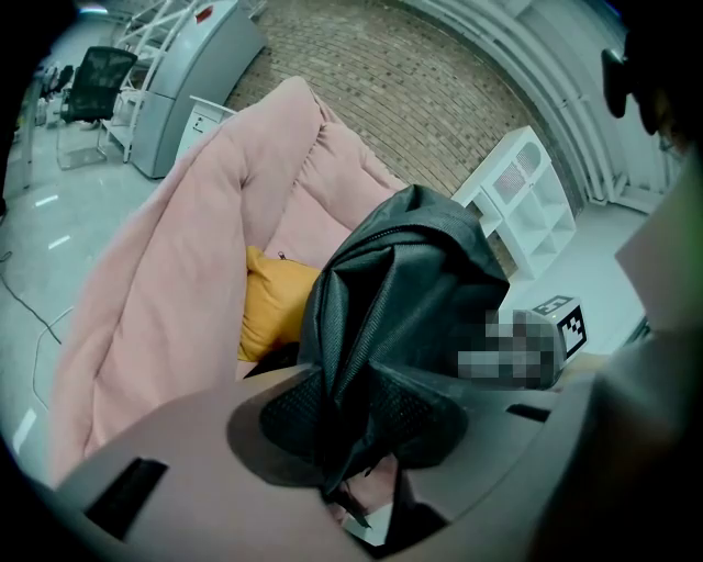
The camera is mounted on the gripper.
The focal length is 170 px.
Would you say the surface at (214, 156) lies more than 28cm from where the camera is?

no

Which sits closer to the camera, the surface at (345, 214) or the surface at (467, 154), in this frame?

surface at (345, 214)

Looking from the camera, how much further away is the surface at (477, 186) than the surface at (231, 223)? Report lengths in centimeters. Just the number.

61.3

In this picture, how far from the camera is the surface at (238, 189)? Report lengths in centimeters. Just the number.

17.8

What's the depth to the surface at (219, 157)? Report lengths in centimeters. Just the number.

14.0

How far is the surface at (477, 186) located from the surface at (219, 157)? Report lengths in centimeters. Just the number.

122.0

